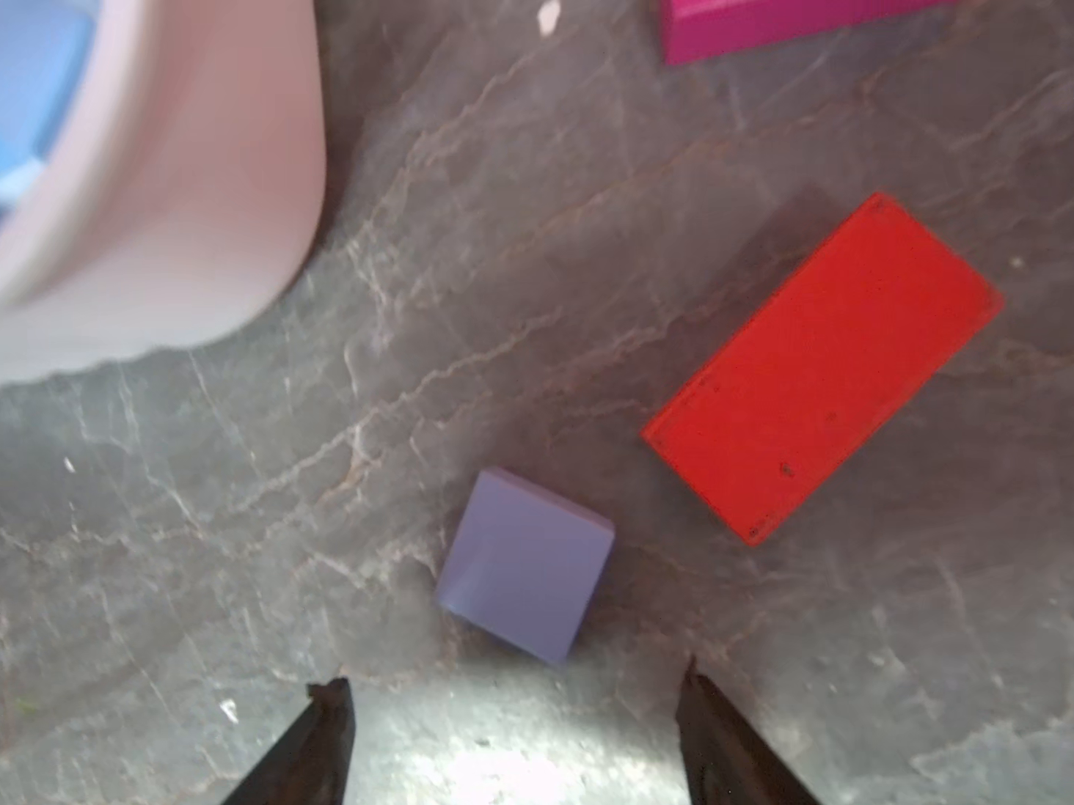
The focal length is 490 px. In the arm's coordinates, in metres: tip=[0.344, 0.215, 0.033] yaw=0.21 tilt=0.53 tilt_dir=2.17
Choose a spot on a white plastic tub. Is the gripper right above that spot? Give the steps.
White plastic tub: at (155, 236)
Where the gripper would land: (534, 664)
Offset right in the image ≈ -0.052 m
Offset up in the image ≈ 0.078 m
Image right, in the arm's axes = (cos(yaw), sin(yaw)) = (cos(0.21), sin(0.21)) = (0.978, 0.208)
Image up, in the arm's axes = (-sin(yaw), cos(yaw)) = (-0.208, 0.978)
Move = offset right × image right + offset up × image up = -0.052 × (0.978, 0.208) + 0.078 × (-0.208, 0.978) = (-0.067, 0.065) m
Target = tip + move = (0.344, 0.215) + (-0.067, 0.065) = (0.277, 0.280) m
Distance to move = √((-0.067)² + 0.065²) = 0.093 m
Lined up (within 0.02 m)? 0.093 ≥ 0.02, so no
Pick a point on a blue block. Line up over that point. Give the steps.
Blue block: at (527, 557)
Where the gripper would land: (534, 664)
Offset right in the image ≈ 0.002 m
Offset up in the image ≈ 0.026 m
Image right, in the arm's axes = (cos(yaw), sin(yaw)) = (cos(0.21), sin(0.21)) = (0.978, 0.208)
Image up, in the arm's axes = (-sin(yaw), cos(yaw)) = (-0.208, 0.978)
Move = offset right × image right + offset up × image up = 0.002 × (0.978, 0.208) + 0.026 × (-0.208, 0.978) = (-0.003, 0.026) m
Target = tip + move = (0.344, 0.215) + (-0.003, 0.026) = (0.341, 0.241) m
Distance to move = √((-0.003)² + 0.026²) = 0.026 m
Lined up to begin with (within 0.02 m)? 0.026 ≥ 0.02, so no
